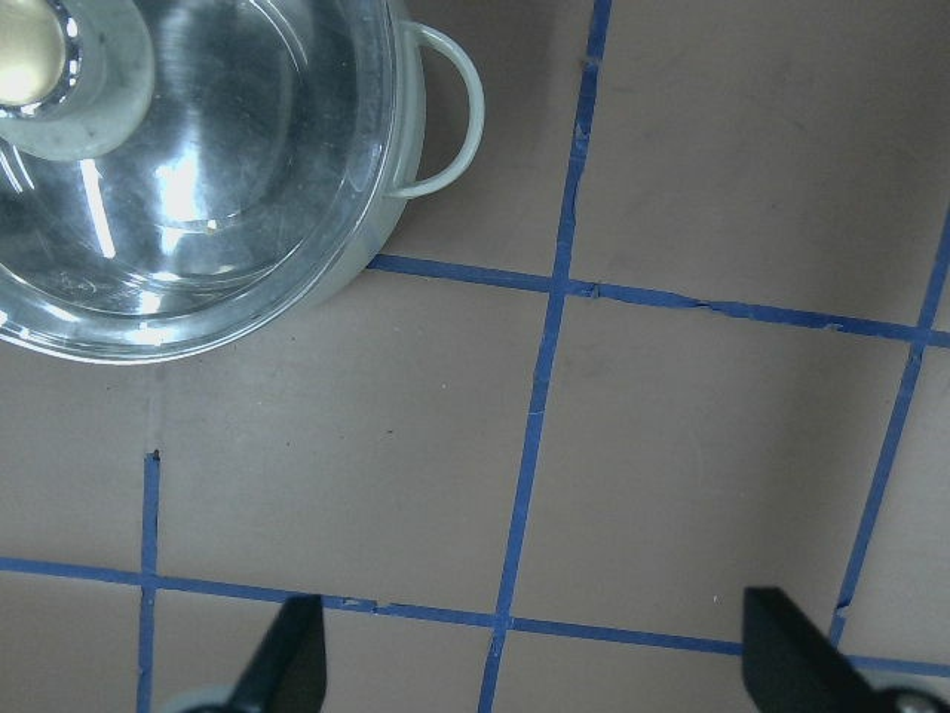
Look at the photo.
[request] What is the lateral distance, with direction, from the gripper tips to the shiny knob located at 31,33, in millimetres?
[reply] Left: 153mm
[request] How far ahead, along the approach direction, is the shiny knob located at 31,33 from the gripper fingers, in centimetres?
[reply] 7.3cm
